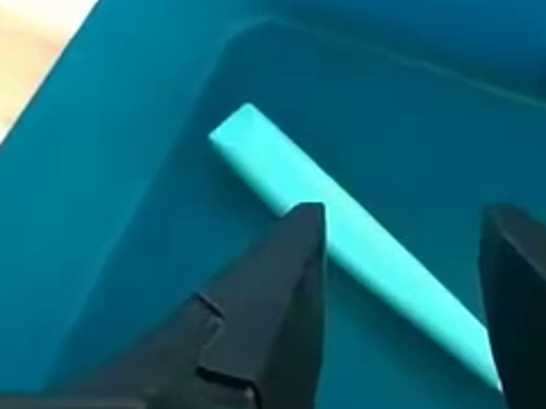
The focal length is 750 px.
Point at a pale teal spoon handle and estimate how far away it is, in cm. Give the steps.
Pixel: (349, 246)
Edge pixels: (346, 271), (386, 228)
Size in pixels = sqrt((386 - 346)^2 + (271 - 228)^2) = 59 px
Physical size ≈ 1.7 cm
Distance = focal length * physical size / size in pixels = 750 * 1.7 / 59 = 21.6 cm
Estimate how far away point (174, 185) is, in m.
0.233
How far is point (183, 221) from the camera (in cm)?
22.8
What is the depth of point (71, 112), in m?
0.186
